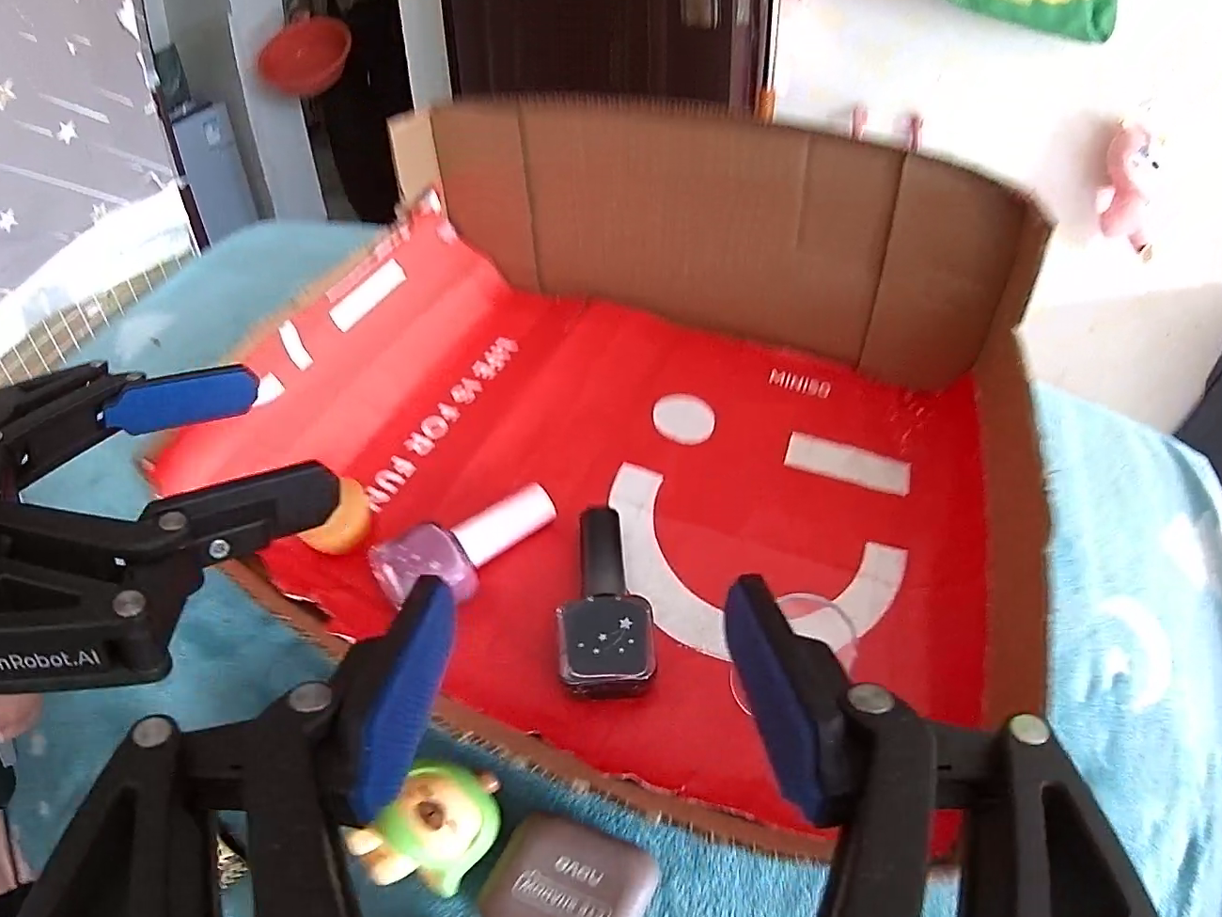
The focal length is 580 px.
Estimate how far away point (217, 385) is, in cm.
17.4
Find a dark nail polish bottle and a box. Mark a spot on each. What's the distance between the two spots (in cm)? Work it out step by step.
Dark nail polish bottle: at (603, 629), depth ≈ 19.2 cm
Box: at (869, 276), depth ≈ 27.0 cm
Offset across the image ≈ 20.9 cm
Depth offset = 27.0 - 19.2 = 7.8 cm
Total distance = sqrt(offset across the image^2 + depth offset^2) = sqrt(20.9^2 + 7.8^2) = 22.3 cm
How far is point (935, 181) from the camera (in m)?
0.217
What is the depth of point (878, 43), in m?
0.748
